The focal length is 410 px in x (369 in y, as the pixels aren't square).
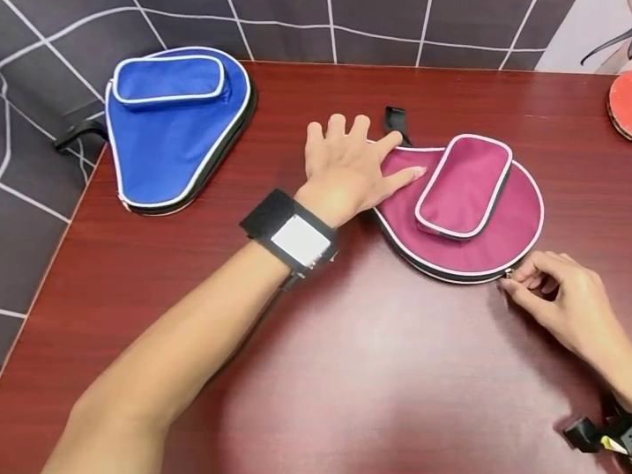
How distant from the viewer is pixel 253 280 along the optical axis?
0.357m

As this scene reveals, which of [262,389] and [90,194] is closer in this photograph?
[262,389]

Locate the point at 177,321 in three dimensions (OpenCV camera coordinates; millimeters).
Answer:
(-101, 70, 345)

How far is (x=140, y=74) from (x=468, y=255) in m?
0.492

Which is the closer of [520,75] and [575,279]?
[575,279]

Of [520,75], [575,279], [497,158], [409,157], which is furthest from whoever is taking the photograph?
[520,75]

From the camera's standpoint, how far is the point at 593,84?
0.528 metres

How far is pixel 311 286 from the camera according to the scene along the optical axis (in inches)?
19.07

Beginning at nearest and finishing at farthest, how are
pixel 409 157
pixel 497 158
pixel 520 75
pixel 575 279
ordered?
pixel 575 279 < pixel 497 158 < pixel 409 157 < pixel 520 75

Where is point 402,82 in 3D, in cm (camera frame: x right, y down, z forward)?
(12.5, -25.4, 58.9)

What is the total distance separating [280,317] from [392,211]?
182 millimetres

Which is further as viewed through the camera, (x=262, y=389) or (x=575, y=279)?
(x=262, y=389)

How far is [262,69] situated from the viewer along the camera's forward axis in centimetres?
63.1

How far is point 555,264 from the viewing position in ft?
1.221

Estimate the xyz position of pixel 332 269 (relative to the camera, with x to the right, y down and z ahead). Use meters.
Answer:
(0.019, 0.040, 0.477)

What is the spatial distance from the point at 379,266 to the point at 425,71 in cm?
35.2

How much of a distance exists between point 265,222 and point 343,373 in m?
0.203

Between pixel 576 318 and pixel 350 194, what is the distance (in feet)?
0.795

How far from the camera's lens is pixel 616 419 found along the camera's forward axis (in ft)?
1.129

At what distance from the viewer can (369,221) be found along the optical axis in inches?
18.67

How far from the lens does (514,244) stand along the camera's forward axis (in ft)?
1.376

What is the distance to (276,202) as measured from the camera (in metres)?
0.378

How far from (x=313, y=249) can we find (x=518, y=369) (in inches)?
10.23
